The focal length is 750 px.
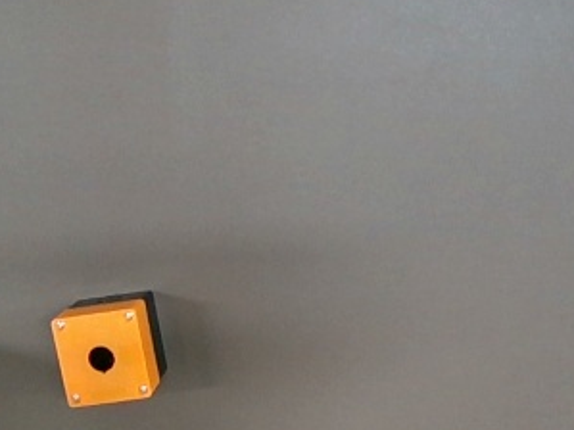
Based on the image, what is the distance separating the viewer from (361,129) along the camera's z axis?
63.6 centimetres

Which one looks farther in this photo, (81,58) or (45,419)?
(45,419)

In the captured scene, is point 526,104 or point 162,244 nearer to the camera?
point 526,104

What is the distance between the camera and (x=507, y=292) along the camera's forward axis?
0.649 meters

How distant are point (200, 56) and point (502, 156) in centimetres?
27.1

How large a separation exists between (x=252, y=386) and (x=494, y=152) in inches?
11.83

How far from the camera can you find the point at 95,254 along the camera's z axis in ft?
2.194

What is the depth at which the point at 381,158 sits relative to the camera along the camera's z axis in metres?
0.639

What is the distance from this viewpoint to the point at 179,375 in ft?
2.234

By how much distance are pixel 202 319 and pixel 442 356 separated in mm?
218

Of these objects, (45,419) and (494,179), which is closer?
(494,179)

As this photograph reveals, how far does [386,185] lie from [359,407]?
0.206 meters

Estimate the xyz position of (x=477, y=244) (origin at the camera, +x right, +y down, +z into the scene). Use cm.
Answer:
(16.7, 2.6, 64.5)

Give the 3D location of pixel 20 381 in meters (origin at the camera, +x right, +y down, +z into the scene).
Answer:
(-0.245, 0.153, 0.691)

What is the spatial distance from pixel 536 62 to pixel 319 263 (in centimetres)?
25.3

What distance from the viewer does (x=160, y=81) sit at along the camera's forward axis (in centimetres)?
64.2

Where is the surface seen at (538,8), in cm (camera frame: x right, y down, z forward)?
(21.0, -17.2, 61.1)

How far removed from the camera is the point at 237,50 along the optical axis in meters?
0.634

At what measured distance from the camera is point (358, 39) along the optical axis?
0.625m

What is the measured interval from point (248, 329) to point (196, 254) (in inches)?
3.23

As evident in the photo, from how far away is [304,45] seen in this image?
62.9 centimetres
